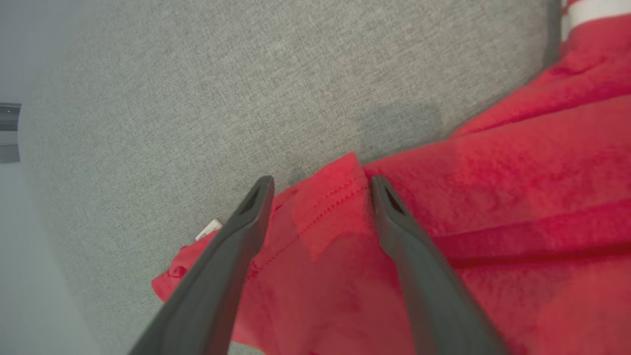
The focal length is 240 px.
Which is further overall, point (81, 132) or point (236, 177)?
point (81, 132)

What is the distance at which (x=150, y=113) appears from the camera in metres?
0.164

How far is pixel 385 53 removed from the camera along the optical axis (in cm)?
11.5

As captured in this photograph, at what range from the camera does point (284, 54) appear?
13.0 cm

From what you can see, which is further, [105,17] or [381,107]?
[105,17]

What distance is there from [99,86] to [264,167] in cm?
15.7

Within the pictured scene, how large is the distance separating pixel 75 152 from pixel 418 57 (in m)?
0.270

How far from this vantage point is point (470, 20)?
0.104 meters

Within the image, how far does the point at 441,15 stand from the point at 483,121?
0.052m

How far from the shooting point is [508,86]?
102 mm

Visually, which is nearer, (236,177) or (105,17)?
(236,177)

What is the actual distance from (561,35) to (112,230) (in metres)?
0.305

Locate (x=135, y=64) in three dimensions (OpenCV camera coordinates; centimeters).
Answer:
(-12.5, -7.4, 16.5)

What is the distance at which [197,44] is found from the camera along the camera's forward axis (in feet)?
0.483

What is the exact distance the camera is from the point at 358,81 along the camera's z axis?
120 mm

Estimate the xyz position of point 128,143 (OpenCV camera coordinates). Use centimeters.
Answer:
(-13.6, -1.9, 17.3)

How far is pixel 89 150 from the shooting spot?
190 mm

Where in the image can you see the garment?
(493, 197)
